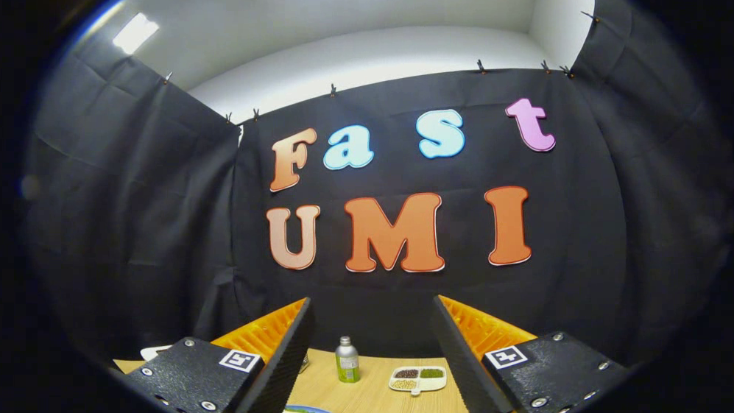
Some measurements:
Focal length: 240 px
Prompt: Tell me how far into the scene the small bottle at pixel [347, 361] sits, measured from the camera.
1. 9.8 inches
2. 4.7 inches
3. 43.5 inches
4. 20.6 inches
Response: 4.

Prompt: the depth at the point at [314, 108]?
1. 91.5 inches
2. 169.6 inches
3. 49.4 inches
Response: 3.

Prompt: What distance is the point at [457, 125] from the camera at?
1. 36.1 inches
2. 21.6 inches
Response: 1.

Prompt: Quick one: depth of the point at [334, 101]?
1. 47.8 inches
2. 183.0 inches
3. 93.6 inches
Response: 1.

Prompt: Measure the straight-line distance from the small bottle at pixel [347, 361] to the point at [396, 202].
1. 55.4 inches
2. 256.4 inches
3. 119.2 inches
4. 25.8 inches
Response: 4.

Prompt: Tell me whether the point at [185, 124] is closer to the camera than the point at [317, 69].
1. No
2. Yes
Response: 2.

